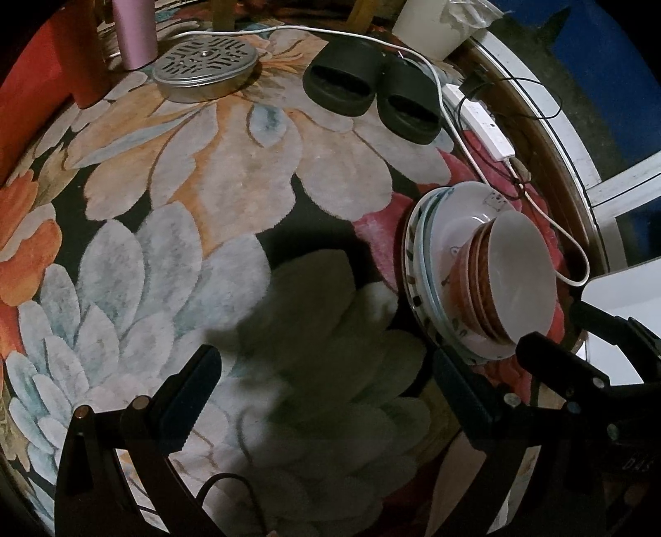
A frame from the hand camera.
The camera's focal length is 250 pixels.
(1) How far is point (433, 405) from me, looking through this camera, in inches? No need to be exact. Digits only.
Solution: 9
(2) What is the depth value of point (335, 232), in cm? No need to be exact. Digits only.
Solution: 23
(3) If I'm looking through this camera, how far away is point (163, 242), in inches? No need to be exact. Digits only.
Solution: 7
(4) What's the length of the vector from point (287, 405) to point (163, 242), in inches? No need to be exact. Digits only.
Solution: 7
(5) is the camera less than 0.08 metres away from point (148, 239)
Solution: no
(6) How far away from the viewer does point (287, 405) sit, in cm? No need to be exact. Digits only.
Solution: 19
